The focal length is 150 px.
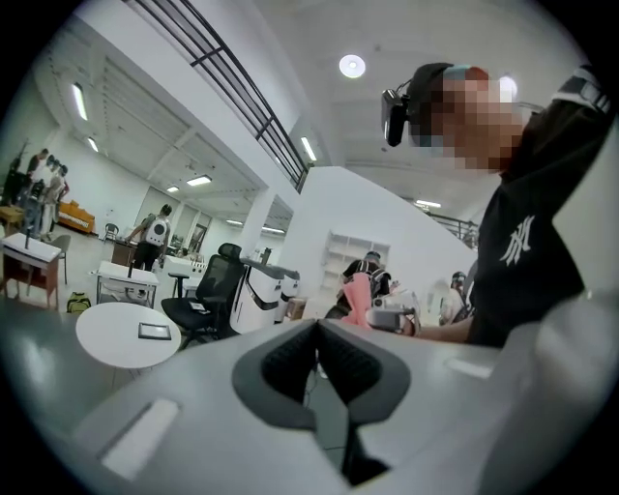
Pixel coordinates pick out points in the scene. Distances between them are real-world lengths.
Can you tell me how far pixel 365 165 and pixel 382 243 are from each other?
4.518 meters

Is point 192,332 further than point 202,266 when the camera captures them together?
No

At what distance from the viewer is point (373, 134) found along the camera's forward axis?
3.855 m

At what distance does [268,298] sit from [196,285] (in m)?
1.065

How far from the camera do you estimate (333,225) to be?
9.195ft

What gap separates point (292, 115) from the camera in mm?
2880

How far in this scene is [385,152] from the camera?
14.212 feet

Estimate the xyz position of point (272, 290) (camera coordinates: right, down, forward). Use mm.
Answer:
(-482, 523, 1674)

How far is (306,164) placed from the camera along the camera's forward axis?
3.834 metres

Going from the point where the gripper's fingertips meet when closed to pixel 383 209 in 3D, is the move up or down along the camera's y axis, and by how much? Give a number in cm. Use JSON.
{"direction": "up", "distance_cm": 77.1}

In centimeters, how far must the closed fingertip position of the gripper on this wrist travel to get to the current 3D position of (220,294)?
170.4

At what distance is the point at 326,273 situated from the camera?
2.495 meters

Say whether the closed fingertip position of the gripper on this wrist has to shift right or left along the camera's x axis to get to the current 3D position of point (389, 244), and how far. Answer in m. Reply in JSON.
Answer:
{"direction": "right", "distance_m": 1.313}

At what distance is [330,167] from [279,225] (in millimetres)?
2749

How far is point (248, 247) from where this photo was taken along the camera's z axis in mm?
2369

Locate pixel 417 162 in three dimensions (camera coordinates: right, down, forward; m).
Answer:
(3.728, -3.003, 4.121)

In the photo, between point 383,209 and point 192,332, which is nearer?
point 192,332

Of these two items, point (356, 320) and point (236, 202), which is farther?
point (236, 202)

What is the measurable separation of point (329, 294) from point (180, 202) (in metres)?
7.240

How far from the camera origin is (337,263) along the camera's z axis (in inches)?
97.23

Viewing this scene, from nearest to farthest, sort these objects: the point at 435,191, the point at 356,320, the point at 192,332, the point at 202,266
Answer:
1. the point at 356,320
2. the point at 192,332
3. the point at 202,266
4. the point at 435,191

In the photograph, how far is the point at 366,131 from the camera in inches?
152.03

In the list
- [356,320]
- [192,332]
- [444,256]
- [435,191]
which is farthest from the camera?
[435,191]

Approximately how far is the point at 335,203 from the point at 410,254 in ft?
5.717

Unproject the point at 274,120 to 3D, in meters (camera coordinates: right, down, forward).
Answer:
(-0.752, -2.488, 2.283)

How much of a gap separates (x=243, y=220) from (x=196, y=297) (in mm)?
4836

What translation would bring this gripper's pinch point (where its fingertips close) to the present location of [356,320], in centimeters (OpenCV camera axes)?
(5.2, 4.8, 7.4)
